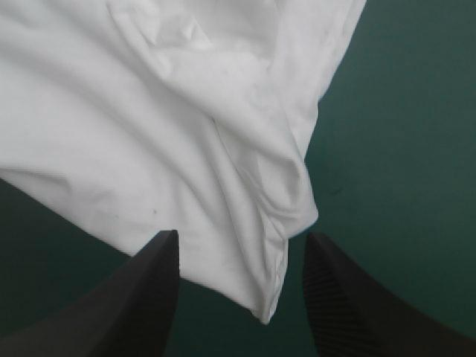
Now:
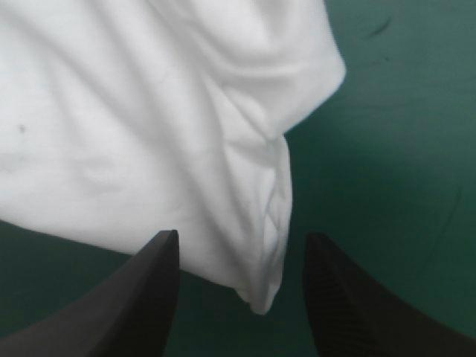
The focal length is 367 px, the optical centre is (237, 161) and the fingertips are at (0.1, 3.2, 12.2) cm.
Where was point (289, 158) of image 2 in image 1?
[286, 248]
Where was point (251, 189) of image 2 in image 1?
[273, 260]
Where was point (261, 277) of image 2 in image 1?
[270, 303]
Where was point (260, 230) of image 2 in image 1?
[274, 279]
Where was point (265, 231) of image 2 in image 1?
[275, 280]
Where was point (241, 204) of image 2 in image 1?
[267, 266]
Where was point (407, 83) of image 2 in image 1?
[346, 219]
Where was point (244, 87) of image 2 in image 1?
[277, 217]
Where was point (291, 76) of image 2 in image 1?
[297, 217]
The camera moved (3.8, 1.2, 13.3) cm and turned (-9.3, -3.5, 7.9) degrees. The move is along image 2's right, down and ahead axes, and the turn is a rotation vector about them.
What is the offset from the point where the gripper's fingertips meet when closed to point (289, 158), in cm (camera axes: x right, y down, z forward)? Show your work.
In image 1: (286, 248)
Lens distortion: small, but the point shifts too little to triangulate reliably
Depth by eye ≈ 13.1 cm
Right of the camera = (x − centre x) × depth ÷ focal length = (289 − 237) × 13.1 ÷ 367 = 1.9 cm
Down from the camera = (y − centre y) × depth ÷ focal length = (158 − 161) × 13.1 ÷ 367 = -0.1 cm
From the fingertips = (right, down, depth) − fingertips = (1.9, -0.1, 13.1) − (0.1, 3.2, 12.2) = (1.8, -3.3, 0.9) cm
Between the fingers? no
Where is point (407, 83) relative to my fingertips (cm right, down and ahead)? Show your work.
In image 1: (346, 219)
Lens distortion: small
Corrected for the turn = (346, 219) rotated by (9.3, 3.5, -7.9) degrees = (373, 142)
Shift in y = 142 − 83 = 59 px
Pixels from centre = 142 − 161 = -19 px
Depth = (focal length × move down − pixels from centre × move ahead) ÷ shift = (367 × 1.2 − (-19) × 13.3) ÷ 59 = (440.4 − (-252.7)) ÷ 59 = 693.1 ÷ 59 = 11.7 cm
Right of the camera = (x − centre x) × depth ÷ focal length = (407 − 237) × 11.7 ÷ 367 = 5.4 cm
Down from the camera = (y − centre y) × depth ÷ focal length = (83 − 161) × 11.7 ÷ 367 = -2.5 cm
From the fingertips = (right, down, depth) − fingertips = (5.4, -2.5, 11.7) − (0.1, 3.2, 12.2) = (5.3, -5.7, -0.5) cm
Between the fingers? no
